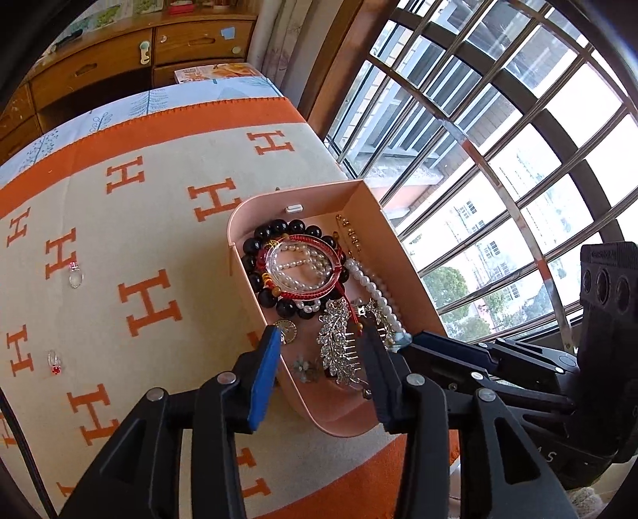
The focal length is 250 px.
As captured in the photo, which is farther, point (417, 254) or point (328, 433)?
point (417, 254)

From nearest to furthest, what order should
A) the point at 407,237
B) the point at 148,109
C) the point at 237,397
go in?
the point at 237,397, the point at 148,109, the point at 407,237

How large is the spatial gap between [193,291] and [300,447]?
0.477 feet

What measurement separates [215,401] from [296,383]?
0.385ft

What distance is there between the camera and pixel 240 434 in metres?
0.142

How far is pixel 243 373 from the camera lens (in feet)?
0.266

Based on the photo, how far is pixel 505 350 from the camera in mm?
119

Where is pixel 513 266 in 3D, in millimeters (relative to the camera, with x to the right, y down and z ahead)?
(414, -9, 397)

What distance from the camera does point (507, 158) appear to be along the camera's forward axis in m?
0.338

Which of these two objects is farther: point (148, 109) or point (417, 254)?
point (417, 254)

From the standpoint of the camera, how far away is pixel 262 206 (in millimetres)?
179

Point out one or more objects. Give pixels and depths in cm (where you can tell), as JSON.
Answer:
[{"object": "barred window", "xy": [498, 139]}, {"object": "pink tray", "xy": [302, 196], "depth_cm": 19.5}, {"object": "magazine", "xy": [217, 72], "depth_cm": 48.0}, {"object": "red bangle", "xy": [307, 267]}]

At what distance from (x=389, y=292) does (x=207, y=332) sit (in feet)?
0.526

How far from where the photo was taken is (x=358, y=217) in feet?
0.761

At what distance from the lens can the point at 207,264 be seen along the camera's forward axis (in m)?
0.185

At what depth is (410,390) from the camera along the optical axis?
7.0 cm

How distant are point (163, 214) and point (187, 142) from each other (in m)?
0.106

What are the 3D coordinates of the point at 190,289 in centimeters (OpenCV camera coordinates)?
(-9.8, 1.4, 17.2)
